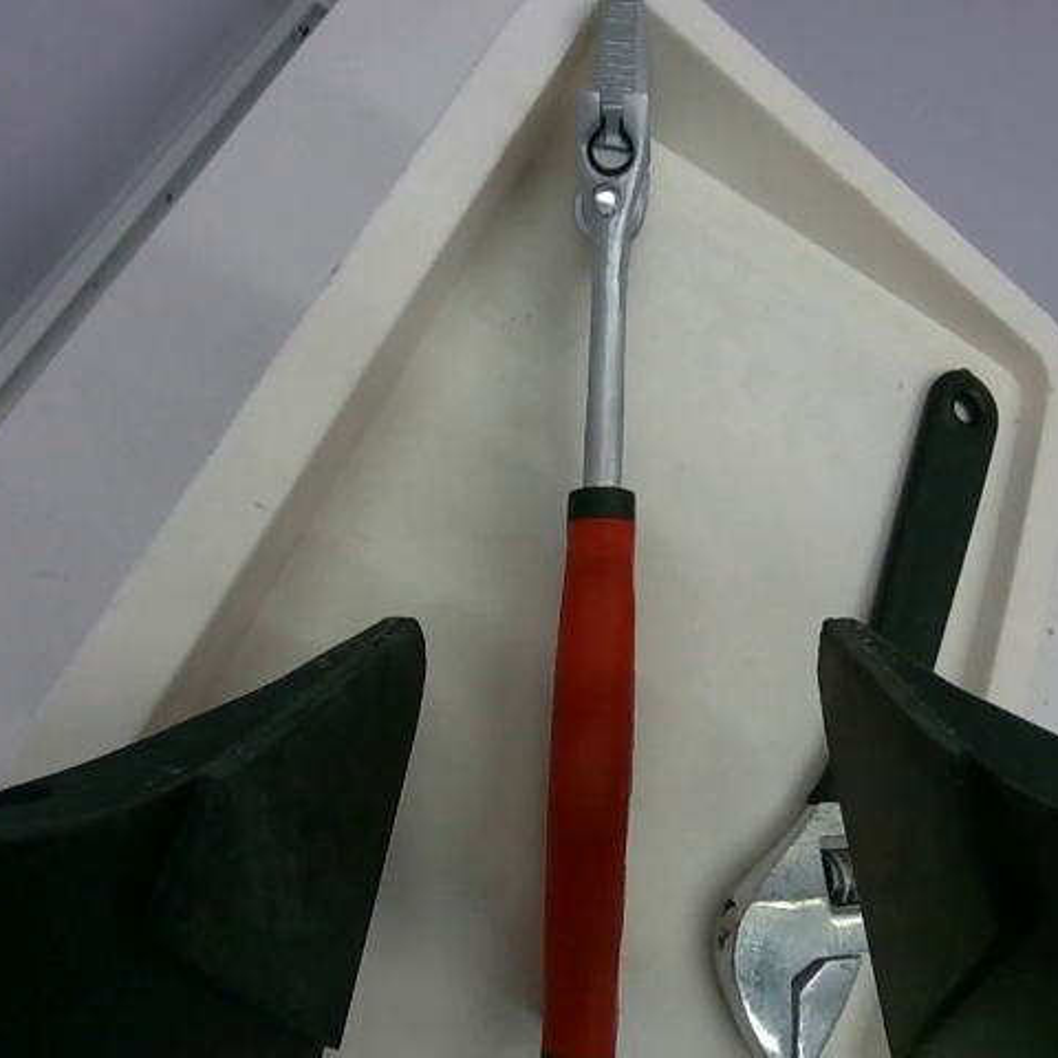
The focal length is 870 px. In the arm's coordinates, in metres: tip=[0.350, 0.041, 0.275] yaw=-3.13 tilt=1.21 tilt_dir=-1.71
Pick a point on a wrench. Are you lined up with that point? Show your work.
Wrench: at (790, 937)
Where the gripper would land if lowered vertically: (580, 655)
Gap right in the picture ≈ 0.058 m
Gap up in the picture ≈ -0.058 m
Picture right, in the arm's axes = (cos(yaw), sin(yaw)) = (cos(-3.13), sin(-3.13)) = (-1.000, -0.012)
Picture up, in the arm's axes = (-sin(yaw), cos(yaw)) = (0.012, -1.000)
Move = gap right · picture right + gap up · picture up = 0.058 · (-1.000, -0.012) + (-0.058) · (0.012, -1.000) = (-0.059, 0.057) m
Goal = tip + move = (0.350, 0.041) + (-0.059, 0.057) = (0.291, 0.098) m
Distance to move = √((-0.059)² + 0.057²) = 0.082 m
Lined up (within 0.02 m)? 0.082 ≥ 0.02, so no
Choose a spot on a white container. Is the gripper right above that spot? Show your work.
White container: at (393, 472)
Where the gripper would land if lowered vertically: (580, 655)
Gap right in the picture ≈ -0.037 m
Gap up in the picture ≈ 0.042 m
Picture right, in the arm's axes = (cos(yaw), sin(yaw)) = (cos(-3.13), sin(-3.13)) = (-1.000, -0.012)
Picture up, in the arm's axes = (-sin(yaw), cos(yaw)) = (0.012, -1.000)
Move = gap right · picture right + gap up · picture up = -0.037 · (-1.000, -0.012) + 0.042 · (0.012, -1.000) = (0.038, -0.042) m
Goal = tip + move = (0.350, 0.041) + (0.038, -0.042) = (0.388, -0.001) m
Distance to move = √(0.038² + (-0.042)²) = 0.057 m
Lined up (within 0.02 m)? 0.057 ≥ 0.02, so no
